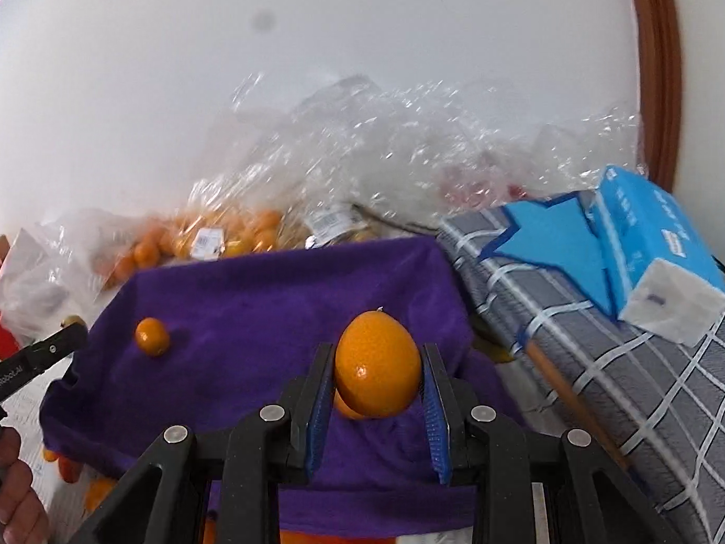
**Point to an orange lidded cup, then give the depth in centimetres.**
No orange lidded cup visible.

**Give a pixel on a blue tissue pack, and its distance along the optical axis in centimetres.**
(655, 254), 14 centimeters

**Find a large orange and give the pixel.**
(377, 370)

